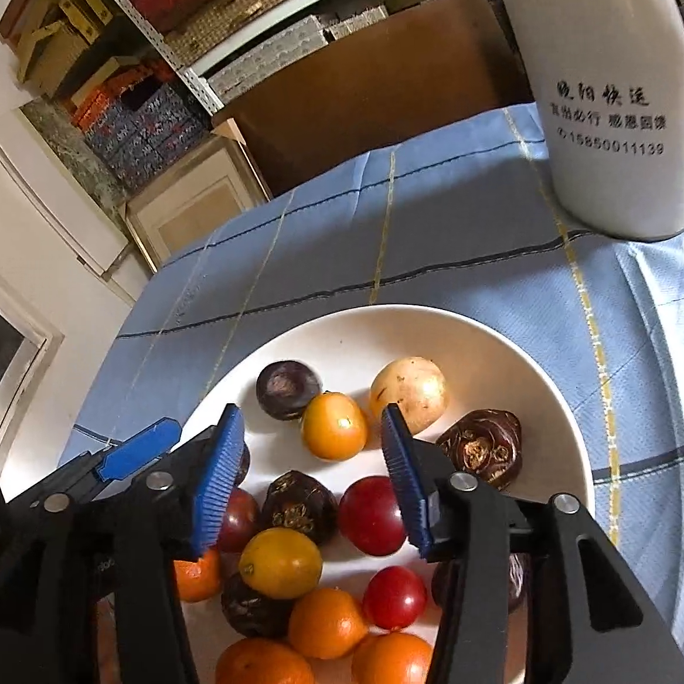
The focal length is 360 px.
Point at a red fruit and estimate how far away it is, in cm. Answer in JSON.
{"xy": [368, 513], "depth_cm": 13.9}
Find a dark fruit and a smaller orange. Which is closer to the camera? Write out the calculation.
Dark fruit: pixel (286, 386), depth ≈ 22.6 cm
Smaller orange: pixel (326, 624), depth ≈ 11.2 cm
Depths: 11.2 < 22.6
Closer to the camera: smaller orange
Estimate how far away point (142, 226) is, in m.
1.29
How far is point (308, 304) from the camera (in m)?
0.33
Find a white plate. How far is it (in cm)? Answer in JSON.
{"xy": [345, 346], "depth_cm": 23.7}
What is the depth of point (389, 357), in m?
0.22
